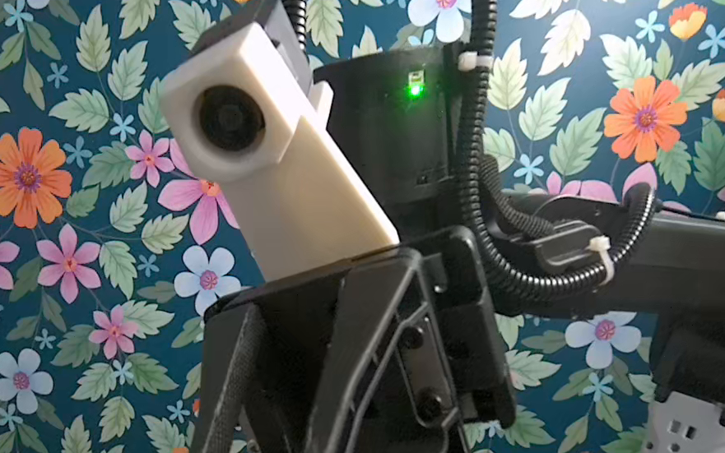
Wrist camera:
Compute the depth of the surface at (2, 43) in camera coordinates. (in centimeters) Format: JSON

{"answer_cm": 67.3}

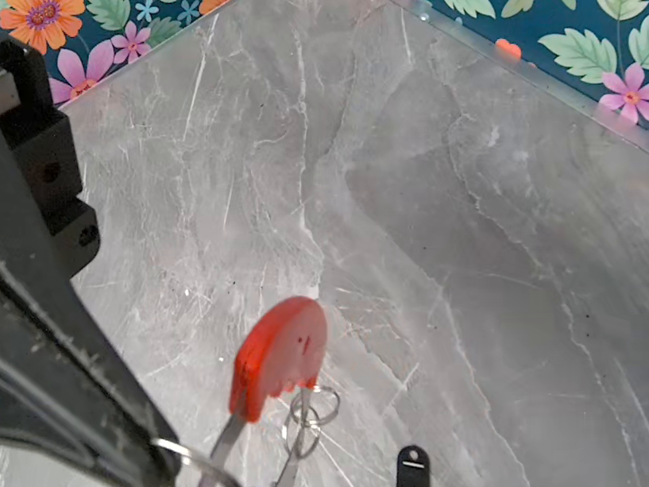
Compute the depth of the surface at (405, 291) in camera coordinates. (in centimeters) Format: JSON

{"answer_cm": 47.2}

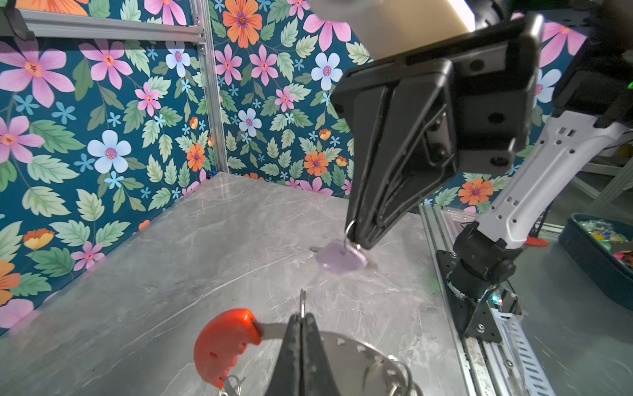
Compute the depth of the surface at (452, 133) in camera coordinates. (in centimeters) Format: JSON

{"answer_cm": 11.8}

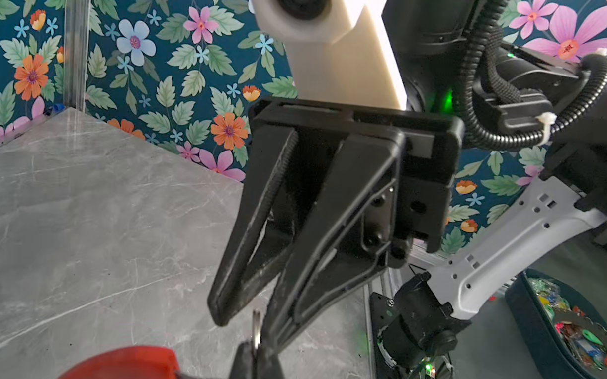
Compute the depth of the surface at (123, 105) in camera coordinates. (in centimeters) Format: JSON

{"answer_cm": 73.3}

